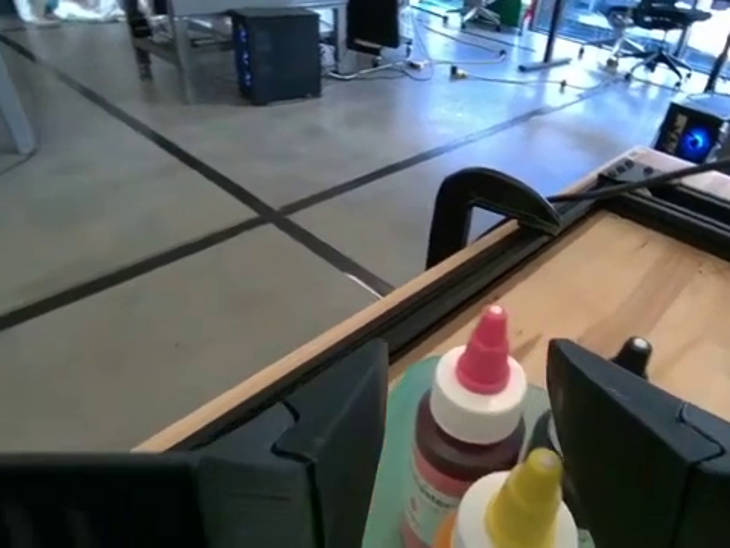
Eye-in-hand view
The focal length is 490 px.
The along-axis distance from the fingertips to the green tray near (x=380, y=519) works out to 5.7 cm.
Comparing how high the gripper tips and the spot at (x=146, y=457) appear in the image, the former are higher.
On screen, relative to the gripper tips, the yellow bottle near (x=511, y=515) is lower.
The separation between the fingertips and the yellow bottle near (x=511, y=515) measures 3.4 cm.
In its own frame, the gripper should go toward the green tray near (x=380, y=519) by 2.8 cm to the left and 10.4 cm down.
